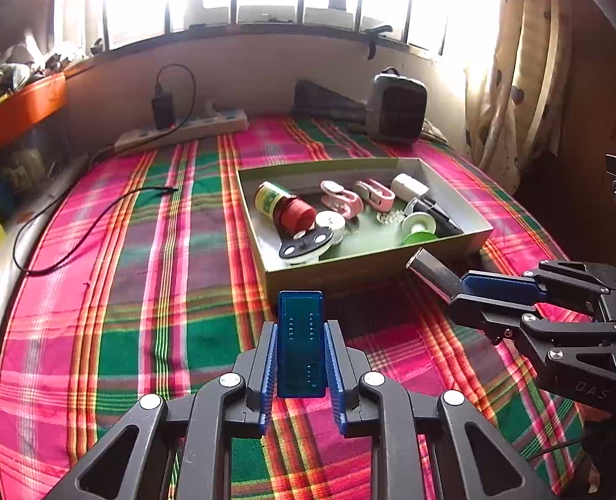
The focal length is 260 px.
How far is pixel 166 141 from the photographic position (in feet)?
1.302

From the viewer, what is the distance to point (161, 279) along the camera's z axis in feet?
0.642

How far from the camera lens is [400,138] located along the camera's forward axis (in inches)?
17.52

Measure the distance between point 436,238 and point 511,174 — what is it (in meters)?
0.606

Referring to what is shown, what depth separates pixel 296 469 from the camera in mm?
109

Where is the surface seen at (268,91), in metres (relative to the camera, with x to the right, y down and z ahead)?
(-0.082, -0.348, 0.497)

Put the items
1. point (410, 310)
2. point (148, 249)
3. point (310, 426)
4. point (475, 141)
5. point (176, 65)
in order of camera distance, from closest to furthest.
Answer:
1. point (310, 426)
2. point (410, 310)
3. point (148, 249)
4. point (176, 65)
5. point (475, 141)

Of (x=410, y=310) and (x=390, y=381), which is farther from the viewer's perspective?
(x=410, y=310)

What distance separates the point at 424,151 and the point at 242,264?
428 millimetres

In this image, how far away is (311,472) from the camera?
0.108 m

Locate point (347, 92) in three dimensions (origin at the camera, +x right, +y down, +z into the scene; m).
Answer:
(0.096, -0.375, 0.544)

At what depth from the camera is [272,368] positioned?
0.302 feet

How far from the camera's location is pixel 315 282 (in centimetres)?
18.3

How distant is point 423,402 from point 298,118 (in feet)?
1.835

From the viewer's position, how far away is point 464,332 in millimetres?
181

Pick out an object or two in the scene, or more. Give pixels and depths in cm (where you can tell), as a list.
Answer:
- green cardboard box (366,265): 18.9 cm
- translucent blue flat case (300,338): 11.6 cm
- plaid cloth (148,278): 19.4 cm
- black cable (86,234)
- red-capped jar (285,208): 22.8 cm
- bar (431,267): 14.2 cm

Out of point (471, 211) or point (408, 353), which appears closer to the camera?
point (408, 353)

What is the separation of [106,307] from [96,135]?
1.592 ft
